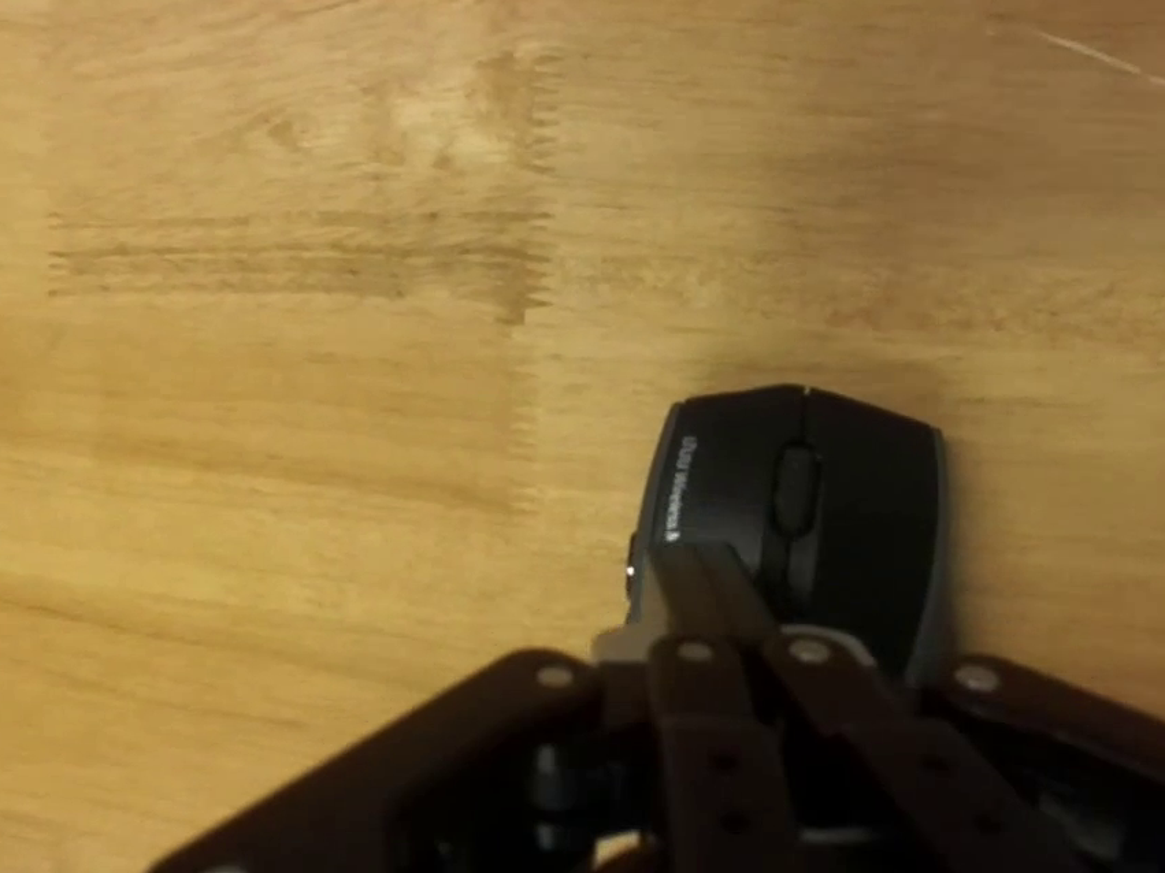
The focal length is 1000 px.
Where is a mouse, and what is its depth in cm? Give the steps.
Pixel: (801, 476)
Endpoints: (646, 488), (947, 554)
Apparent size = sqrt((947 - 646)^2 + (554 - 488)^2) = 308 px
Actual size ≈ 5.9 cm
Depth = focal length * actual size / apparent size = 1000 * 5.9 / 308 = 19.2 cm
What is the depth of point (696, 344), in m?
0.22
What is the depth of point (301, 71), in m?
0.23
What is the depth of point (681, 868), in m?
0.08
